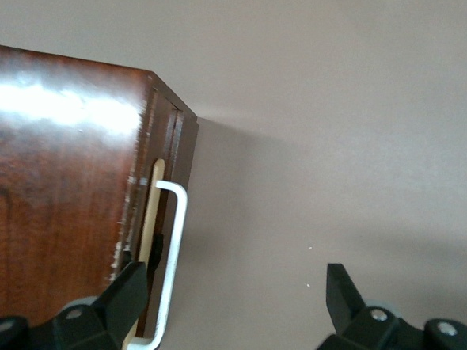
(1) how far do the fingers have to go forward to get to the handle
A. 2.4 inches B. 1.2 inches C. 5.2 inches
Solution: C. 5.2 inches
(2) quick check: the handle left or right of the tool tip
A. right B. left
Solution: B. left
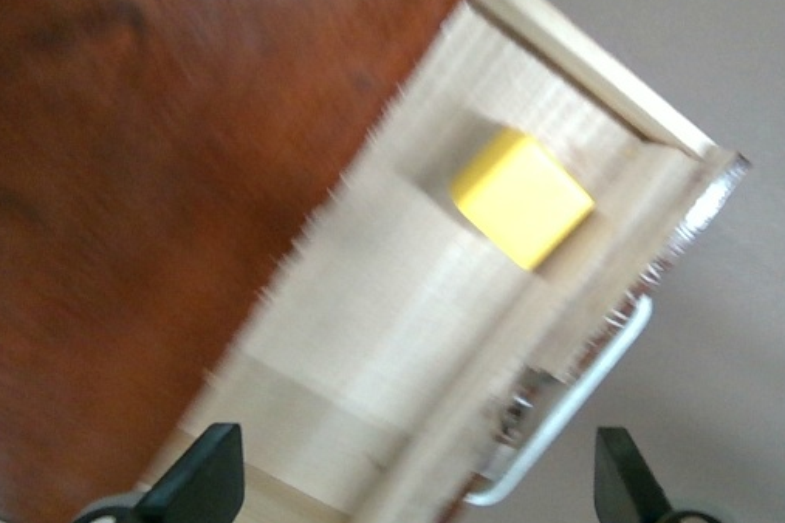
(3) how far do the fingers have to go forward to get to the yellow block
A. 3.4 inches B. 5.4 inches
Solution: B. 5.4 inches
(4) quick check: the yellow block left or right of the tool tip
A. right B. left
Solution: A. right
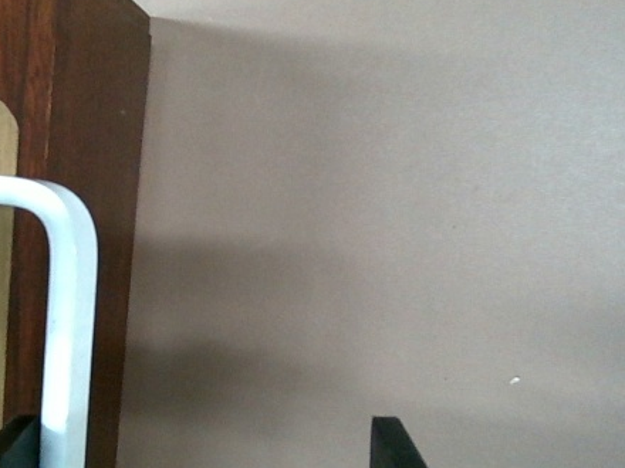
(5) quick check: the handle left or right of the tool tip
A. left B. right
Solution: A. left
